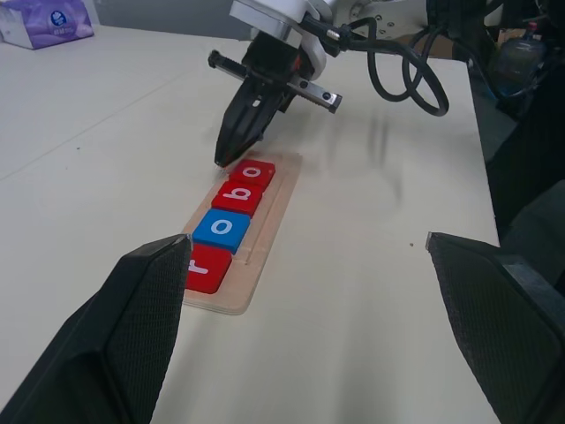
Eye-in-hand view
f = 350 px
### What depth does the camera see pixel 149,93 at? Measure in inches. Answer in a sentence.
The depth is 17.3 in.

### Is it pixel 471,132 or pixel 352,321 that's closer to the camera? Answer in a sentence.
Pixel 352,321 is in front.

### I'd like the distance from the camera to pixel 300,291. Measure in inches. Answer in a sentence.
I'd say 7.9 in.

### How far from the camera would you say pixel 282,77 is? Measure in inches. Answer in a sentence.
Pixel 282,77 sits about 10.2 in away.

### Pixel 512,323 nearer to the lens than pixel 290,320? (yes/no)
yes

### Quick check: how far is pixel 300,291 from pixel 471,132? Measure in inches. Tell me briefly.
Straight line: 11.1 in.

